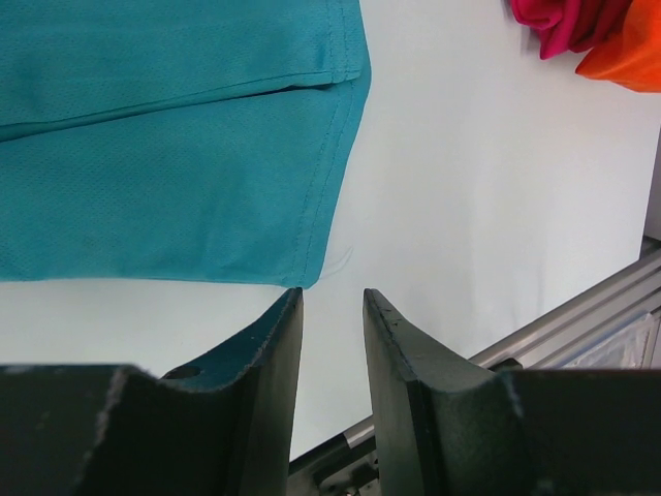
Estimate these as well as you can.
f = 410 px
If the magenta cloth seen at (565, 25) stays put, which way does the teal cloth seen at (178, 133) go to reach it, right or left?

right

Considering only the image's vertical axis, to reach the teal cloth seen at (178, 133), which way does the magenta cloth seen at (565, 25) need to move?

down

